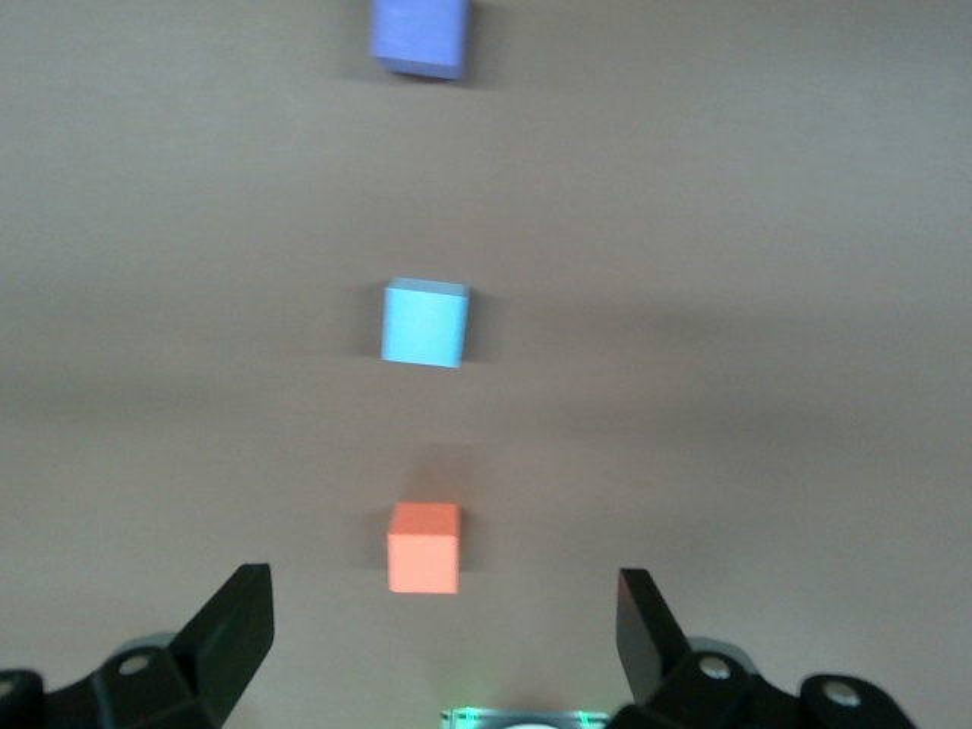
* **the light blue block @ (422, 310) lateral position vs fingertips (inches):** left by 1.6
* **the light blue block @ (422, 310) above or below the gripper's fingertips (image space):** above
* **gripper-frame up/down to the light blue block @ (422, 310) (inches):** up by 2.7
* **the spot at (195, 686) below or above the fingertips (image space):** below
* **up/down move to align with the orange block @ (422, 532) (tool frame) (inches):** down by 5.4
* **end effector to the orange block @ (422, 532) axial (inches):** 14.6
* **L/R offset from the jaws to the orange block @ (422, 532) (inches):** left by 1.9
